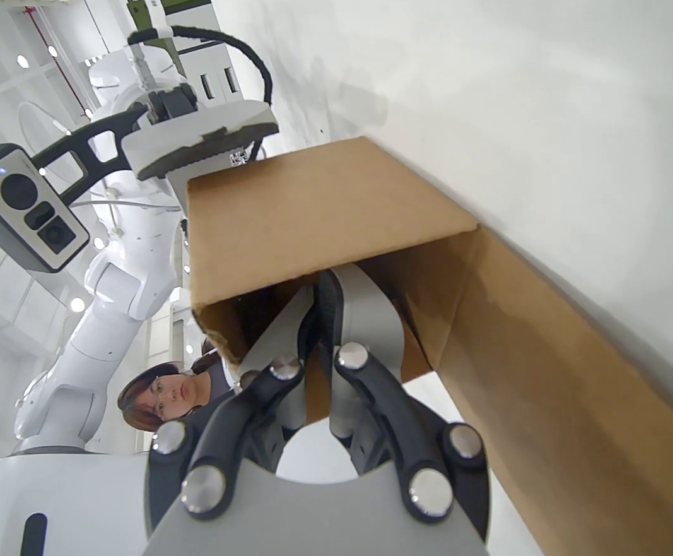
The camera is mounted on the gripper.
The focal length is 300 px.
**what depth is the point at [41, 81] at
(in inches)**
195.6in

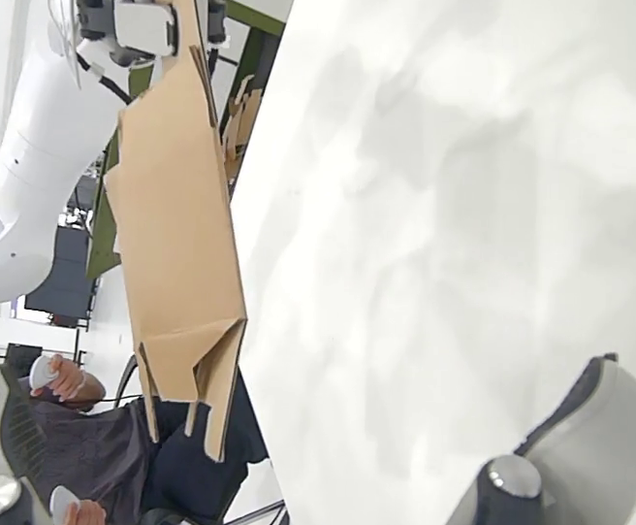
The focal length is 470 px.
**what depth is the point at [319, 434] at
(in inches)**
17.3in

